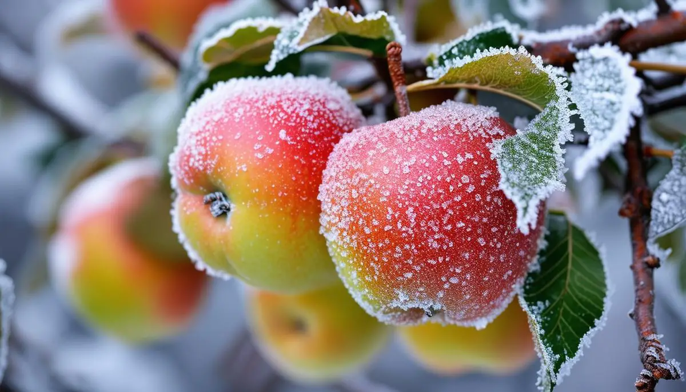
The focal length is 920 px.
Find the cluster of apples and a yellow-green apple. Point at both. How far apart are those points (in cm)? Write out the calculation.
Cluster of apples: at (359, 220), depth ≈ 27.4 cm
Yellow-green apple: at (426, 218), depth ≈ 26.9 cm
Difference across the image ≈ 2.0 cm
Depth difference = 27.4 - 26.9 = 0.5 cm
Total distance = √(difference across the image² + depth difference²) = √(2.0² + 0.5²) = 2.1 cm
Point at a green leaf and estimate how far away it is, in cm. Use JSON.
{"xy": [529, 144], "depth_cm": 25.8}
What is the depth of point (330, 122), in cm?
29.9
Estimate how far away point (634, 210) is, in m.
0.300
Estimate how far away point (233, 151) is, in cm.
29.3
